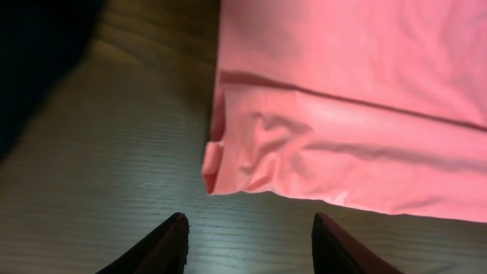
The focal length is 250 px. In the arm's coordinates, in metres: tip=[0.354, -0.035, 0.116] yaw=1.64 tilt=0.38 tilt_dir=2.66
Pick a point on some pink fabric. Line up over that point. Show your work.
Pink fabric: pixel (348, 122)
Spot straight below the gripper: (215, 156)
Gap right in the image ~ 0.128 m
Gap up in the image ~ 0.028 m
Image right, in the arm's axes = (cos(yaw), sin(yaw)) = (cos(1.64), sin(1.64)) = (-0.069, 0.998)
Image up, in the arm's axes = (-sin(yaw), cos(yaw)) = (-0.998, -0.069)
Move = gap right * image right + gap up * image up = 0.128 * (-0.069, 0.998) + 0.028 * (-0.998, -0.069) = (-0.037, 0.126) m
Goal = tip + move = (0.354, -0.035) + (-0.037, 0.126) = (0.317, 0.091) m
Distance to move = sqrt((-0.037)**2 + 0.126**2) = 0.131 m
Already lined up (within 0.02 m)? 0.131 >= 0.02, so no
